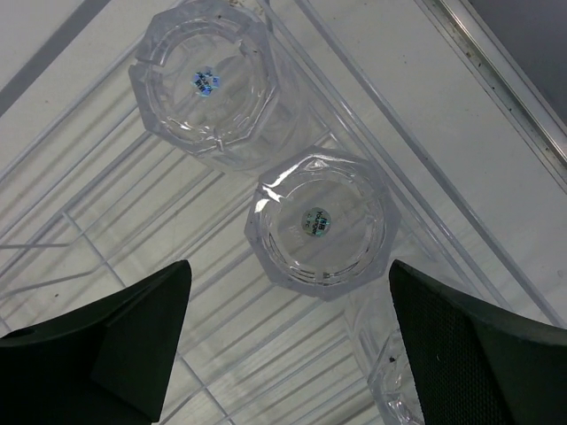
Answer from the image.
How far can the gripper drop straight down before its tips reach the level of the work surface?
The drop is 4.4 inches.
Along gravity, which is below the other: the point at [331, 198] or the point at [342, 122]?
The point at [342, 122] is lower.
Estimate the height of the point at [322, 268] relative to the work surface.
It's 4.3 inches up.
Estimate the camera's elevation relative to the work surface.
It's 10.1 inches up.
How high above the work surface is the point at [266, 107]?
It's 4.2 inches up.
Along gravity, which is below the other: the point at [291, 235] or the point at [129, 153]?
It's the point at [129, 153].
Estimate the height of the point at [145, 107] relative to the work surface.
It's 4.4 inches up.
